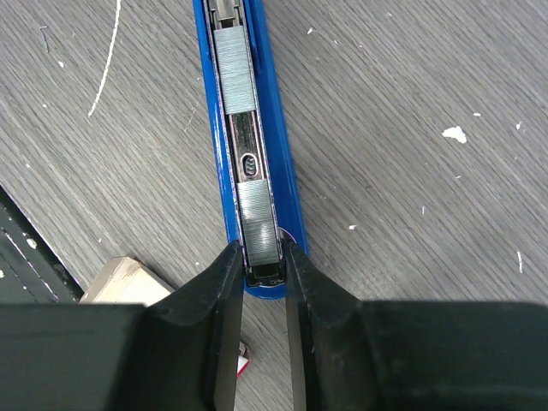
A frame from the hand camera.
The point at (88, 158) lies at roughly 17.2 cm from the camera.
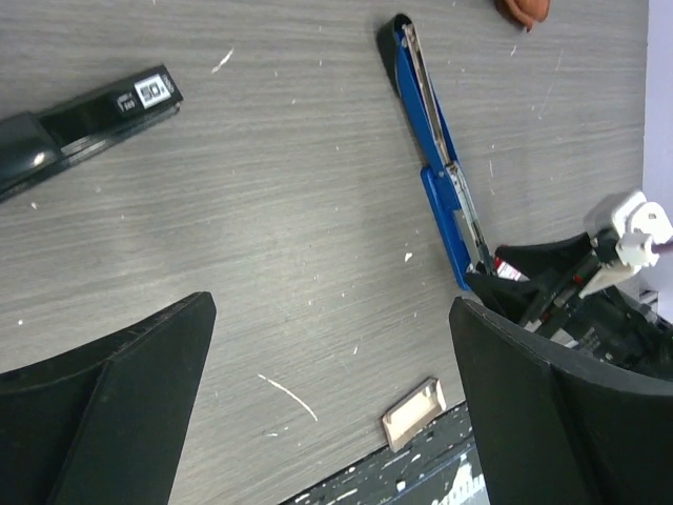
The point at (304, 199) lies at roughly 34.8 cm from the camera.
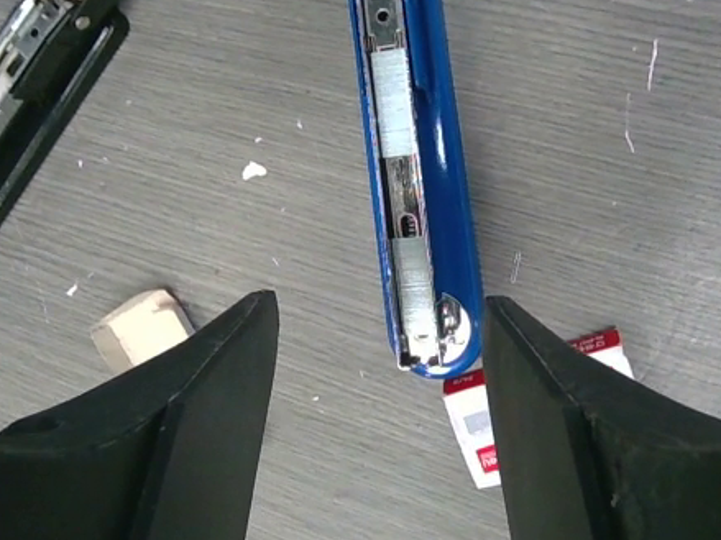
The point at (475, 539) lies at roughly 26.3 cm from the camera.
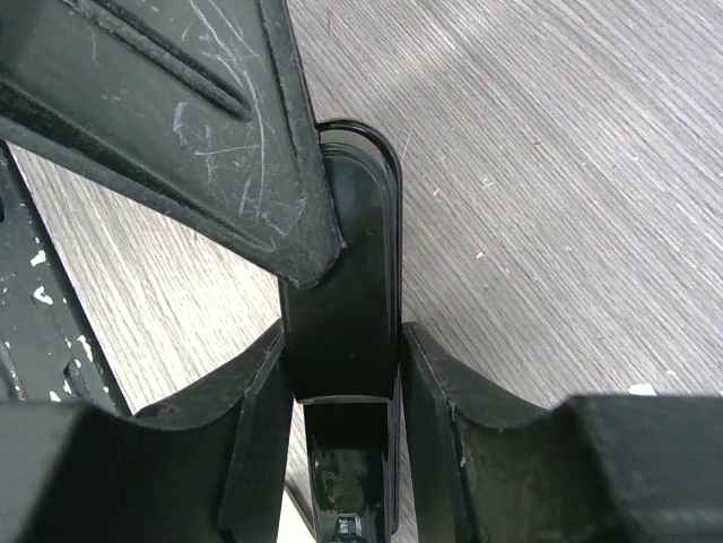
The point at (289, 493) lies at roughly 18.7 cm from the camera.
